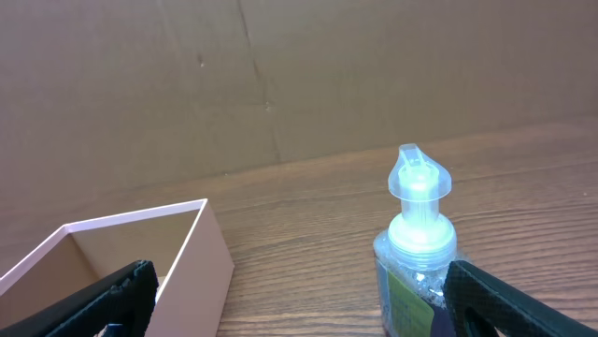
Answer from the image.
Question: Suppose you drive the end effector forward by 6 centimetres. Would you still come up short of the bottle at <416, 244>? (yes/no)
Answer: yes

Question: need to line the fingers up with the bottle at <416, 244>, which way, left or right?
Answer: right

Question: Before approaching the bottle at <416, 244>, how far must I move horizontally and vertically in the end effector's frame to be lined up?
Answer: 7.7 centimetres to the right; 5.5 centimetres down

